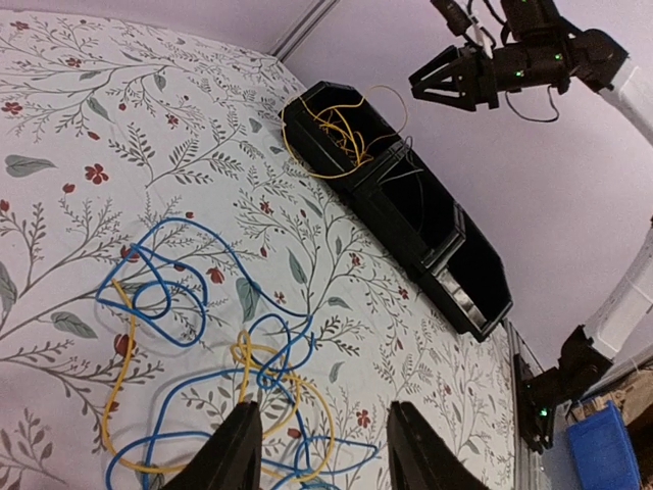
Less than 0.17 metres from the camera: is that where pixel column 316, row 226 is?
No.

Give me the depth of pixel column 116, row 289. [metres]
About 0.153 metres.

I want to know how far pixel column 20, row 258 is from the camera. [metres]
About 0.120 metres.

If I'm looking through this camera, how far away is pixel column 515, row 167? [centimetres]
About 56.7 centimetres.

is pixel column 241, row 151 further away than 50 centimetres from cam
No.

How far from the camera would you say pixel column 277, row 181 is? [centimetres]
About 32.7 centimetres.

